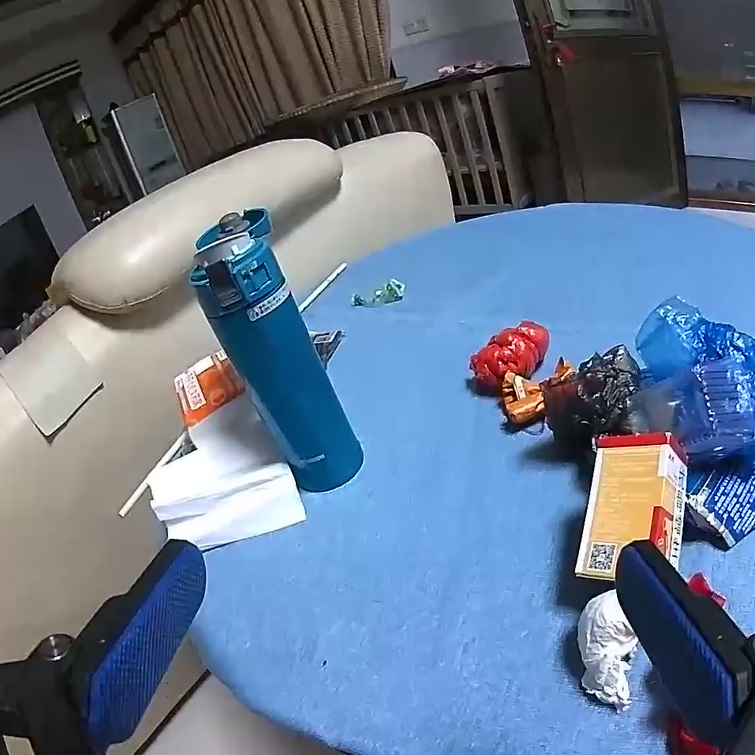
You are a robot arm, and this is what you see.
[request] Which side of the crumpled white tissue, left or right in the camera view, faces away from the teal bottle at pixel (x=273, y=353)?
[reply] right
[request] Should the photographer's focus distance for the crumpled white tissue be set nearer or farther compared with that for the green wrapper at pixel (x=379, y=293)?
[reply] nearer
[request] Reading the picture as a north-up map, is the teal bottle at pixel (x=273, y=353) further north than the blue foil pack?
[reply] yes
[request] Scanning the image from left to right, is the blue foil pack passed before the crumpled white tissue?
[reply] no
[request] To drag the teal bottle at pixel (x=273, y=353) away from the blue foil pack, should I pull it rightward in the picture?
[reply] no
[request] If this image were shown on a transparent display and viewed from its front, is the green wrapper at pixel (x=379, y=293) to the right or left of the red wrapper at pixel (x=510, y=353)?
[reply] left
